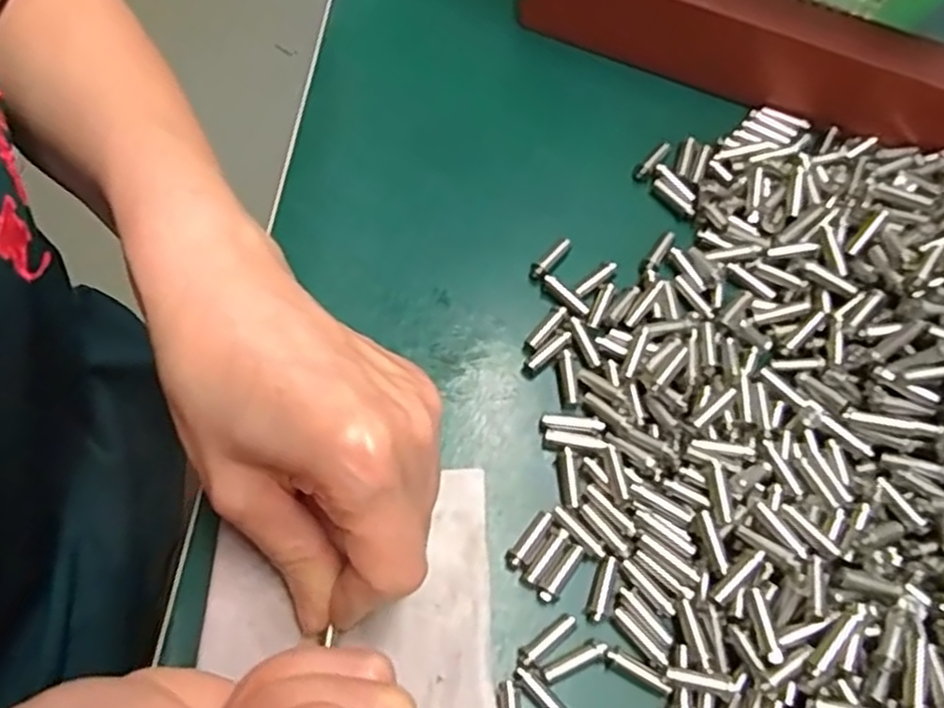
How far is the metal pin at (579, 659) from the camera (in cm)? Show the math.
Edges: (542, 677), (607, 644)
True size ≈ 2.2 cm
Apparent size = √((607 - 542)² + (677 - 644)²) = 73 px
Focal length ≈ 740 px
Depth = focal length · true size / apparent size = 740 · 2.2 / 73 = 22.3 cm
